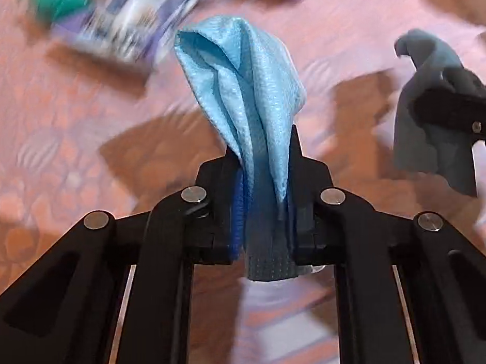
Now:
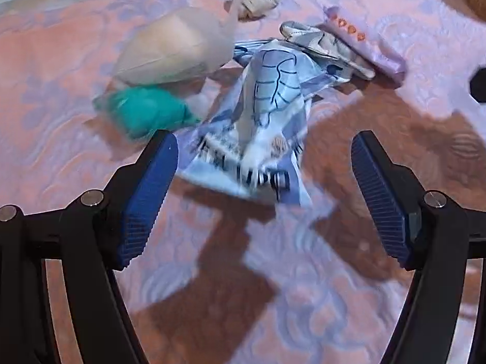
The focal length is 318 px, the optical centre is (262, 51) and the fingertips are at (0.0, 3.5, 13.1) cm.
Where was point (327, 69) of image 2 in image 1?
out of view
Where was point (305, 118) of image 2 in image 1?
[180, 3]
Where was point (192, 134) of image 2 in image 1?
[85, 12]
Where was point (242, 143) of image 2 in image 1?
[117, 14]
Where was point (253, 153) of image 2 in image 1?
[122, 19]
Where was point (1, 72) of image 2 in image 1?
out of view
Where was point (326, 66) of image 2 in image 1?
out of view
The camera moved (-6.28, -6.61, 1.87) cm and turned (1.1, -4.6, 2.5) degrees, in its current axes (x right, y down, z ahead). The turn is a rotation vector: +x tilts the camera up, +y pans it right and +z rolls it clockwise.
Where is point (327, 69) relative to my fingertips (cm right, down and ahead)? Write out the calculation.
Match in image 1: out of view, so can't triangulate
Estimated depth ≈ 20.5 cm
Right of the camera = (x - centre x) * depth / focal length = (327 - 262) * 20.5 / 318 = 4.2 cm
Down from the camera = (y - centre y) * depth / focal length = (69 - 51) * 20.5 / 318 = 1.2 cm
Offset = (right, down, depth) - fingertips = (4.2, 1.2, 20.5) - (0.0, 3.5, 13.1) = (4.2, -2.3, 7.4) cm
Between the fingers? no
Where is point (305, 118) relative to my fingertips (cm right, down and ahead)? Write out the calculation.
Match in image 1: (180, 3)
Lens distortion: small
Without the rotation = (180, 3) rotated by (-1.1, 4.6, -2.5) degrees = (205, 13)
Parallax in y = 13 - 118 = -105 px
Pixels from centre = 13 - 51 = -38 px
Depth = (focal length * move down - pixels from centre * move ahead) / parallax = (318 * (-6.61) - (-38) * 1.87) / (-105) = (-2101.98 - (-71.06)) / (-105) = -2030.92 / (-105) = 19.3 cm
Right of the camera = (x - centre x) * depth / focal length = (305 - 262) * 19.3 / 318 = 2.6 cm
Down from the camera = (y - centre y) * depth / focal length = (118 - 51) * 19.3 / 318 = 4.1 cm
Offset = (right, down, depth) - fingertips = (2.6, 4.1, 19.3) - (0.0, 3.5, 13.1) = (2.6, 0.6, 6.2) cm
Between the fingers? no
